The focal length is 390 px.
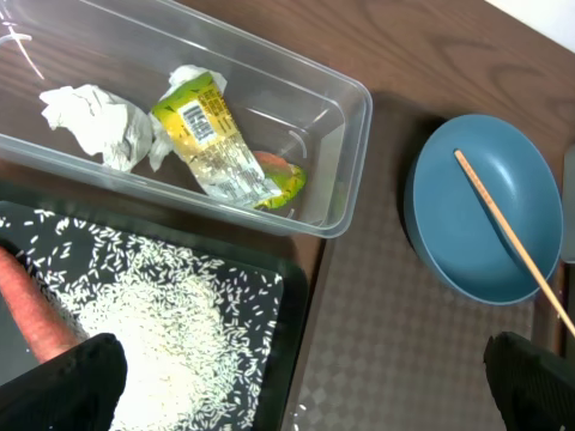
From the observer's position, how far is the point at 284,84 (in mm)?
336

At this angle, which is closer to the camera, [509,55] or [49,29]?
[49,29]

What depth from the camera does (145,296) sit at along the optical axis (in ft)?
1.09

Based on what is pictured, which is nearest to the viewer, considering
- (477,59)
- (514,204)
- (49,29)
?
(49,29)

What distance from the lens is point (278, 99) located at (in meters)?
0.36

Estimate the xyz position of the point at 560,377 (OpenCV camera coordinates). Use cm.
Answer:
(5.0, 3.0, 6.9)

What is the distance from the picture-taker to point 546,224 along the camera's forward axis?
0.44m

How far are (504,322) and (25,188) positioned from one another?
0.50 metres

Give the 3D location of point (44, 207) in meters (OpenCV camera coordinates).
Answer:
(-0.195, -0.006, 0.319)

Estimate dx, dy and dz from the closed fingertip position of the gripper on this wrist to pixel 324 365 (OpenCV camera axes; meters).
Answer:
(0.032, 0.109, 0.273)

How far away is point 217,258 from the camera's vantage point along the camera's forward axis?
0.35m

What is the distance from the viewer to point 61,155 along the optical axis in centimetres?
24.8

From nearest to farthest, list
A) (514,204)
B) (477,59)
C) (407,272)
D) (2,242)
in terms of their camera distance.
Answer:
1. (2,242)
2. (407,272)
3. (514,204)
4. (477,59)

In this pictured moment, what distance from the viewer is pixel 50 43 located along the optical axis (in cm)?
34.3

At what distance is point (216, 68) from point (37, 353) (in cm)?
25.9

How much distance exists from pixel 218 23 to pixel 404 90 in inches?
9.79

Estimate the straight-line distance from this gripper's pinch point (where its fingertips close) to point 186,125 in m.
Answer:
0.26

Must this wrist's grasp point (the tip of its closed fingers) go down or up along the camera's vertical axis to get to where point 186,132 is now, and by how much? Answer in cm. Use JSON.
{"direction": "up", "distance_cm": 10.1}

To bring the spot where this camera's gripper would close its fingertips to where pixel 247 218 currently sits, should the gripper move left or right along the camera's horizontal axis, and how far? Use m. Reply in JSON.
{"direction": "left", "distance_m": 0.034}

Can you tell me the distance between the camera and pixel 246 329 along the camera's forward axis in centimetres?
35.2

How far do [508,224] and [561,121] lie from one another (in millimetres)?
232

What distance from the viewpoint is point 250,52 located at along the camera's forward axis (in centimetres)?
30.7

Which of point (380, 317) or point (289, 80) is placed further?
point (380, 317)

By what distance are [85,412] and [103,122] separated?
0.27 meters

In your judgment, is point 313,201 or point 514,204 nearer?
point 313,201

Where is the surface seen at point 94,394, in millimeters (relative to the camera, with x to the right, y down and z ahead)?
(-41, 38, 84)

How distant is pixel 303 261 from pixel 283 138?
125 millimetres
